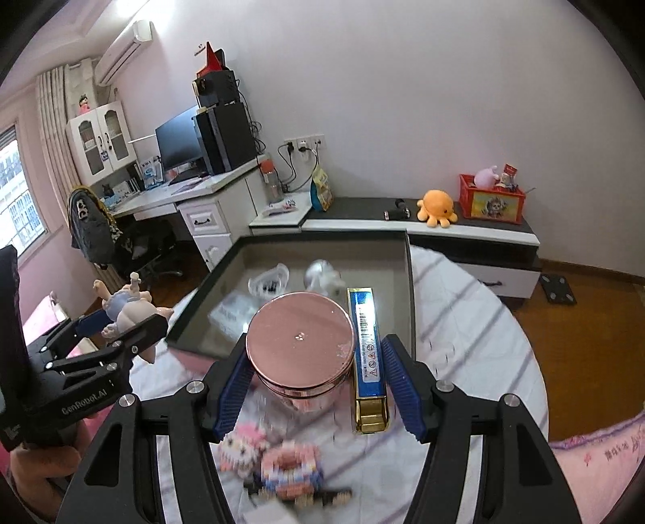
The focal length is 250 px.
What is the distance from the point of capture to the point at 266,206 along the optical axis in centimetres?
143.0

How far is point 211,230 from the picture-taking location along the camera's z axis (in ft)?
3.89

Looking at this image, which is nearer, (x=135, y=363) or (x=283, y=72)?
(x=135, y=363)

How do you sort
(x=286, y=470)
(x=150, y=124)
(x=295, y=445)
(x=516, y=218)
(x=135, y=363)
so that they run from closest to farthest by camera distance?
(x=286, y=470), (x=295, y=445), (x=135, y=363), (x=516, y=218), (x=150, y=124)

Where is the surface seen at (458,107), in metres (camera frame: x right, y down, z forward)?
(0.698, -0.837, 0.871)

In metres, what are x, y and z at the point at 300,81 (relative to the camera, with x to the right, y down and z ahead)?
(-0.091, -1.050, 1.034)

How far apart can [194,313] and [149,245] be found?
1.65 metres

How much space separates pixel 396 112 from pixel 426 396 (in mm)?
1331

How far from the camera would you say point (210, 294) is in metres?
0.34

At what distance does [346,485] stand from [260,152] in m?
1.60

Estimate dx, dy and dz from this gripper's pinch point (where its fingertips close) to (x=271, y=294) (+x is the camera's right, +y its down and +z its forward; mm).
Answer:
(-60, -14, 186)

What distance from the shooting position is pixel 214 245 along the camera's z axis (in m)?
1.25

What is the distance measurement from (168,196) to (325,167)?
91.4 cm

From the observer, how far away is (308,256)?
1.344ft

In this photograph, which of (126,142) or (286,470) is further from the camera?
(126,142)

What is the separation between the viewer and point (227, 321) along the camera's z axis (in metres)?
0.30

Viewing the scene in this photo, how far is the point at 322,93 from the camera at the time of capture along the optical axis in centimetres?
105.8

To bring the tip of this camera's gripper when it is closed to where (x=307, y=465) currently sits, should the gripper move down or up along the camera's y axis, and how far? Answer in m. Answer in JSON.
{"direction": "down", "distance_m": 0.114}

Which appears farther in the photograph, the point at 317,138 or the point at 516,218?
the point at 317,138

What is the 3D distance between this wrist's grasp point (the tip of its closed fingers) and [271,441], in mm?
140

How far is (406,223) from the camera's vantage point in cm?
106.0

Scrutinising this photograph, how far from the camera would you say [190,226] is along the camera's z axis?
3.994 feet

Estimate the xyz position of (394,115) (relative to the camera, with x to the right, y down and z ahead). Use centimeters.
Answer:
(38.6, -81.5, 102.7)

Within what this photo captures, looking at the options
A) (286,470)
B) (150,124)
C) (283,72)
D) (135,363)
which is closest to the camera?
(286,470)

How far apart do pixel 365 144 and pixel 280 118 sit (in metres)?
0.51

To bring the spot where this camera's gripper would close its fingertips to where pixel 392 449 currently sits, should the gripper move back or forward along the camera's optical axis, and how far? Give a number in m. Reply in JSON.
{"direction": "forward", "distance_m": 0.047}

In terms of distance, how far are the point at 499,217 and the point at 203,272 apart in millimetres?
2005
